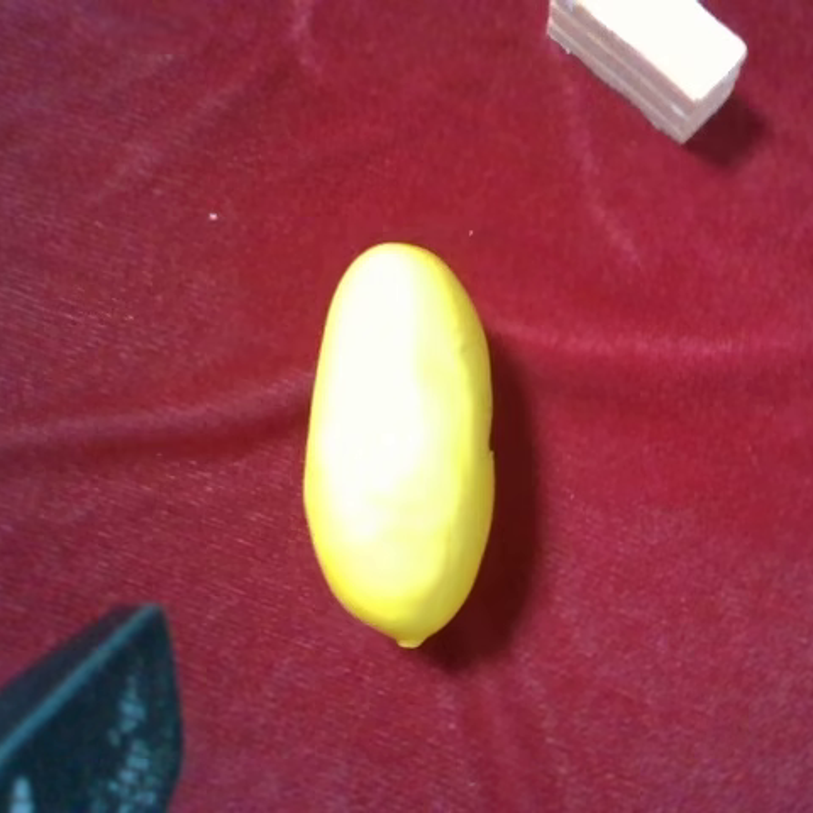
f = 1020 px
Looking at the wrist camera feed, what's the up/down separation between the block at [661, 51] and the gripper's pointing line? Up: 2.1 inches.
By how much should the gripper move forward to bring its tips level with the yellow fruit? Around 6.4 inches.
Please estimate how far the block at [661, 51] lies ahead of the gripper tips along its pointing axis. Around 10.2 inches.
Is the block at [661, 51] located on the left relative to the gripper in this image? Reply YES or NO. NO.
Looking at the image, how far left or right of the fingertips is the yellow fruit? Left: 1.6 inches.
